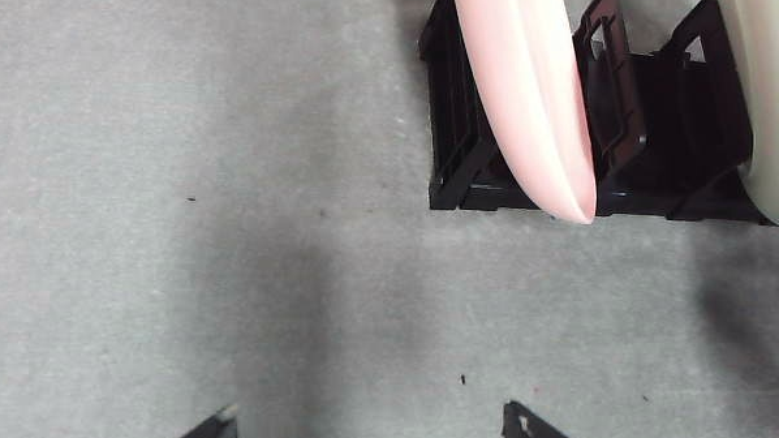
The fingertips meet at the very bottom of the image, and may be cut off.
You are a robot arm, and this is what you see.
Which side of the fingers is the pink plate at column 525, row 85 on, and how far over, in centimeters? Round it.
right by 6 centimeters
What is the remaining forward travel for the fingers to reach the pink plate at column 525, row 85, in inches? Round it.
about 6 inches
